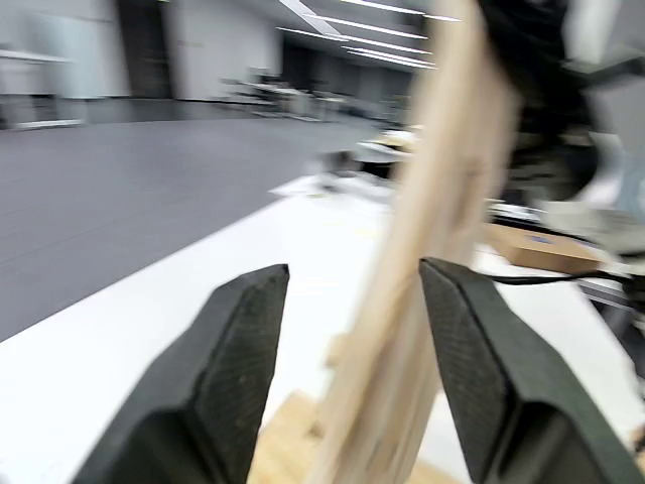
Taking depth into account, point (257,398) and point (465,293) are 2.2in apart.
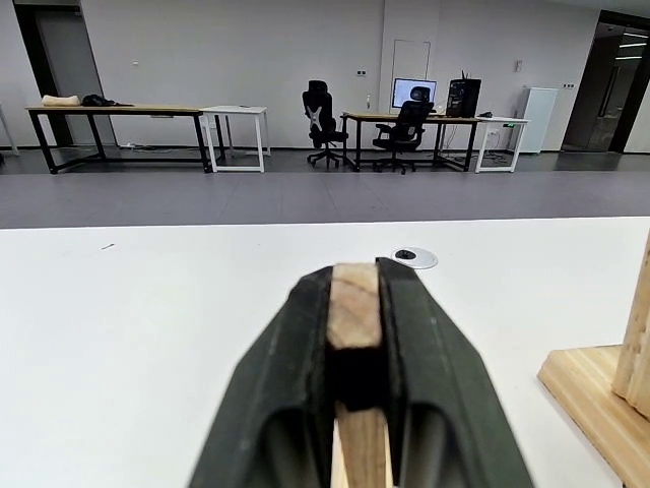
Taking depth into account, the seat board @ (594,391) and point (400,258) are 8.8in apart.
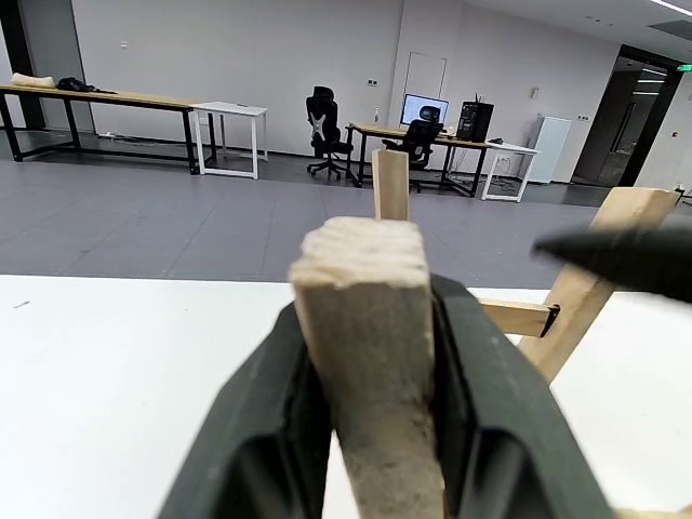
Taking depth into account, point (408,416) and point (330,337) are 1.0in apart.
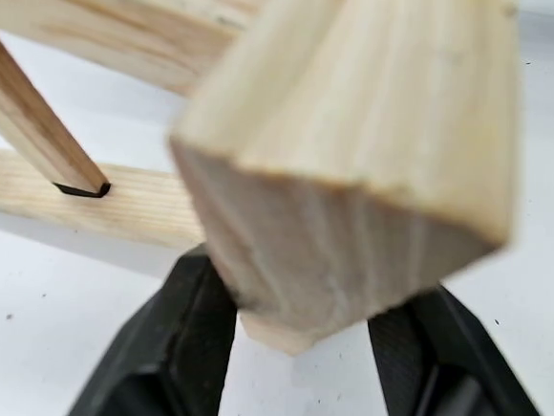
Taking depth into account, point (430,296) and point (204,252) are 2.1in apart.
